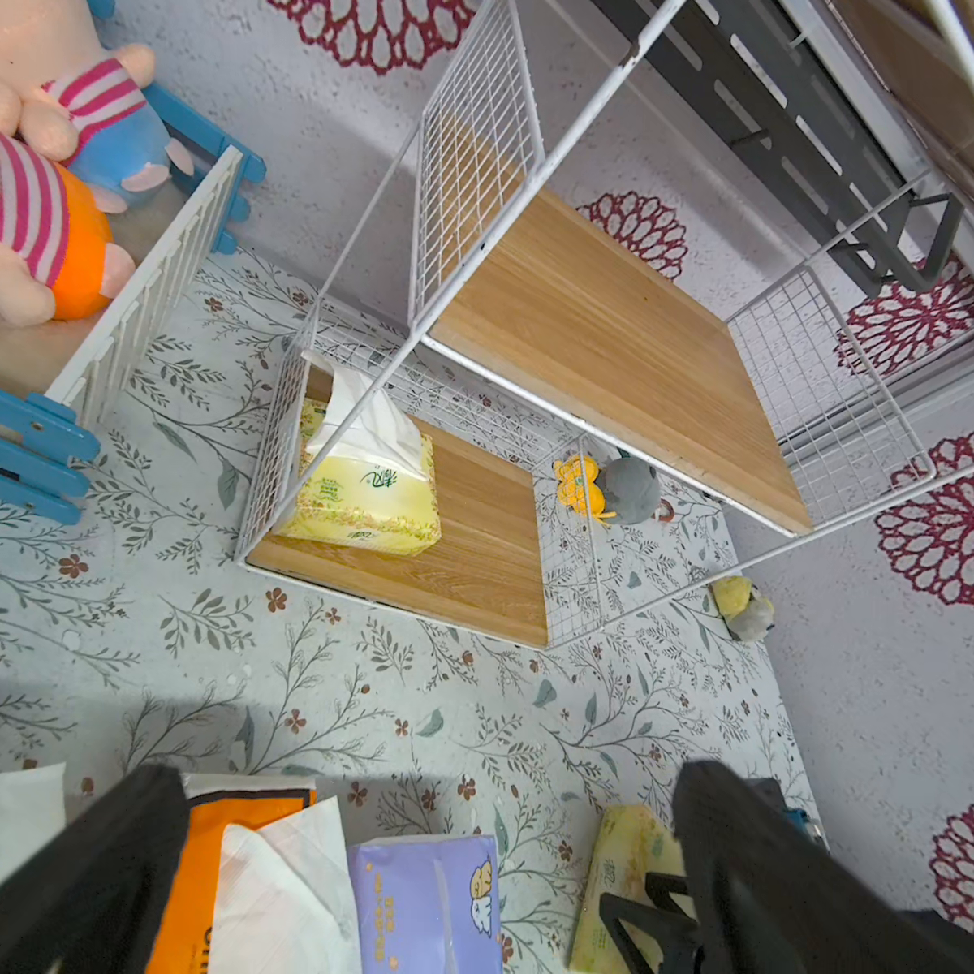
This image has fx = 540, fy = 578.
Operator: What move in the gripper's own frame would carry the fingertips to the lavender tissue pack (centimeters)?
Robot: 1.0 to the left, 23.4 down, 11.5 forward
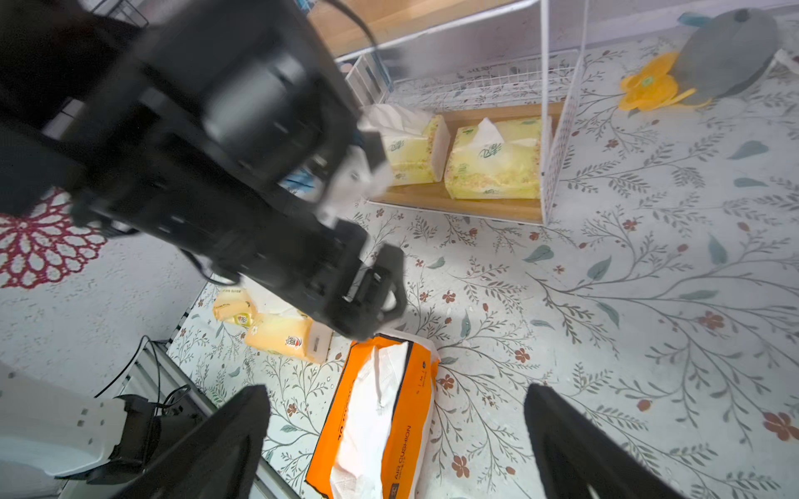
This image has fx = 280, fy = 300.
Operator: What move in the gripper's own frame would carry the fingertips to the tissue @ x=495, y=156 (centimeters)?
Robot: 12.2 to the right, 2.3 up, 30.0 forward
